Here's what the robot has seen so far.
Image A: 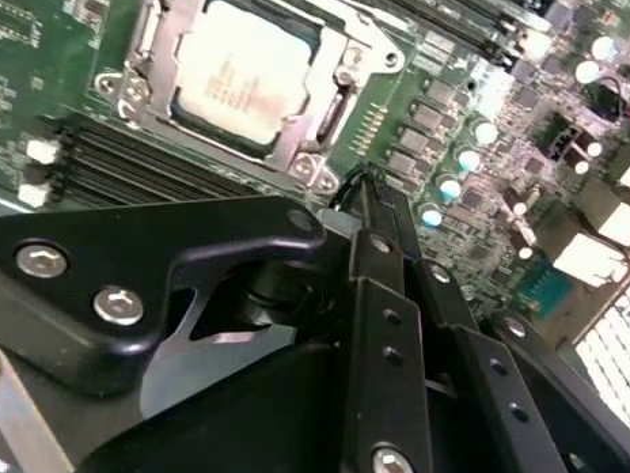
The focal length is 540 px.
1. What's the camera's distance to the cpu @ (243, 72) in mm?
The z-distance from the camera to the cpu @ (243, 72) is 200 mm.
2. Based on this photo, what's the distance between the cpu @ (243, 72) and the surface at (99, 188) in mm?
The 3D distance between the cpu @ (243, 72) and the surface at (99, 188) comes to 83 mm.
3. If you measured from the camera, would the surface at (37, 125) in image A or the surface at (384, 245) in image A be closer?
Between the surface at (384, 245) in image A and the surface at (37, 125) in image A, the nearer to the camera turns out to be the surface at (384, 245) in image A.
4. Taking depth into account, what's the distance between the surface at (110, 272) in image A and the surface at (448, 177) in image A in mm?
A string stretched from the surface at (110, 272) in image A to the surface at (448, 177) in image A would measure 165 mm.
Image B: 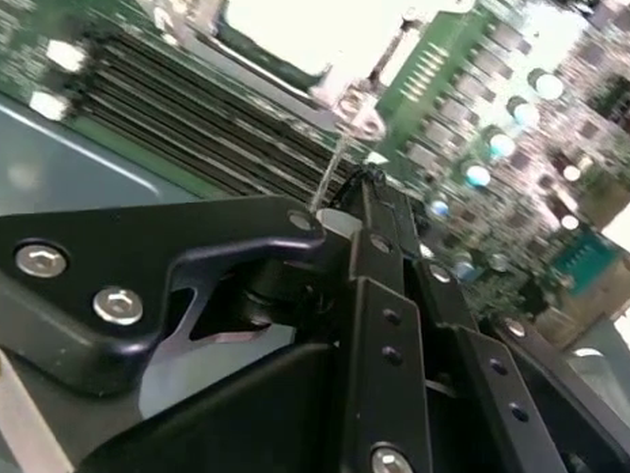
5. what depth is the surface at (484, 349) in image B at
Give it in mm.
The camera's distance to the surface at (484, 349) in image B comes out to 99 mm.
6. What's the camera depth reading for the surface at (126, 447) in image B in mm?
The surface at (126, 447) in image B sits 61 mm from the camera.
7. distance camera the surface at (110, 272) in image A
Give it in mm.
The range from the camera to the surface at (110, 272) in image A is 79 mm.
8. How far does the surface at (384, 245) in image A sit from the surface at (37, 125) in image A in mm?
From the surface at (37, 125) in image A to the surface at (384, 245) in image A it is 150 mm.
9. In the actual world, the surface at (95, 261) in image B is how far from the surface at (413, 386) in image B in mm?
The distance separating the surface at (95, 261) in image B and the surface at (413, 386) in image B is roughly 51 mm.
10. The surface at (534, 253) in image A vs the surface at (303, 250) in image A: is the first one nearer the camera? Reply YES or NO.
NO
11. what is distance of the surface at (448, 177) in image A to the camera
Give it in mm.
The surface at (448, 177) in image A appears at a camera distance of 219 mm.
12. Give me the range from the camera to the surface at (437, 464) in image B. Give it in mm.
From the lens, the surface at (437, 464) in image B is about 77 mm away.
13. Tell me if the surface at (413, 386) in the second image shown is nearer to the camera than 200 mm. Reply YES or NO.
YES
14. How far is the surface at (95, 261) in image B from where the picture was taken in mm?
The surface at (95, 261) in image B lies at roughly 80 mm from the camera.
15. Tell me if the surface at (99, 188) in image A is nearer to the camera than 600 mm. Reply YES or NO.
YES
